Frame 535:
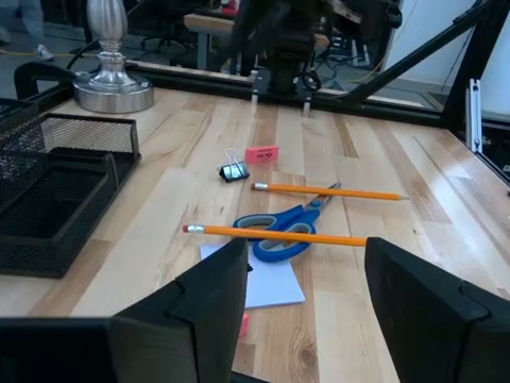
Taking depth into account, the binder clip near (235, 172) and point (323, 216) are 0.124 metres apart.
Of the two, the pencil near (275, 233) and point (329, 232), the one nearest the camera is the pencil near (275, 233).
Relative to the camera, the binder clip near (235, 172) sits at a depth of 0.434 metres.
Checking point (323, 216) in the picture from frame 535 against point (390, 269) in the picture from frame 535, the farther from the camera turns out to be point (323, 216) in the picture from frame 535.
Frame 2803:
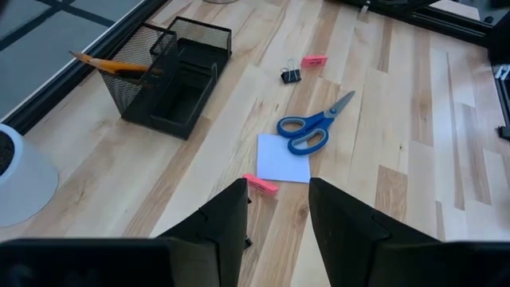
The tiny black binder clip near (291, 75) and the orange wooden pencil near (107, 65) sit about 0.290 metres from each other.
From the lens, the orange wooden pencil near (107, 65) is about 0.305 metres away.
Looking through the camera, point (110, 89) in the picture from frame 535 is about 0.574 metres away.
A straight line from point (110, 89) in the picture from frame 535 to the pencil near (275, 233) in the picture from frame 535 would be 0.416 metres long.
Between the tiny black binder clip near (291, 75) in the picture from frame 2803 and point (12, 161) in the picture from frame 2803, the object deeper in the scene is the tiny black binder clip near (291, 75) in the picture from frame 2803.
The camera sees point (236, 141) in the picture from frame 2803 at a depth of 0.389 metres.
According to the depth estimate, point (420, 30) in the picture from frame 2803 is 0.627 metres from the camera.
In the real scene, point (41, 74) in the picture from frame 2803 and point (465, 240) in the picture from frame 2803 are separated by 1.954 metres, point to point.
